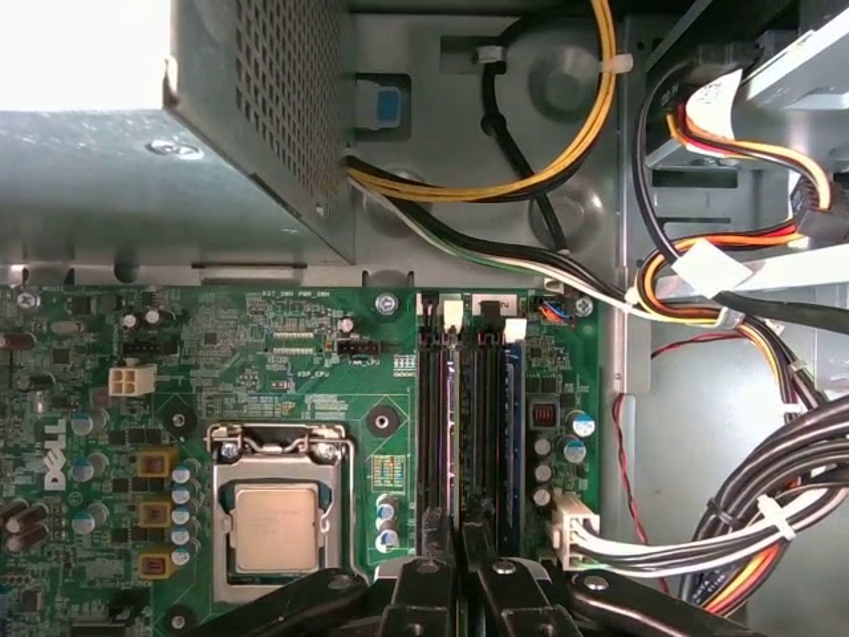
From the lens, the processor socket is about 18.8 cm away.
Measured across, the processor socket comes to 3.1 cm.
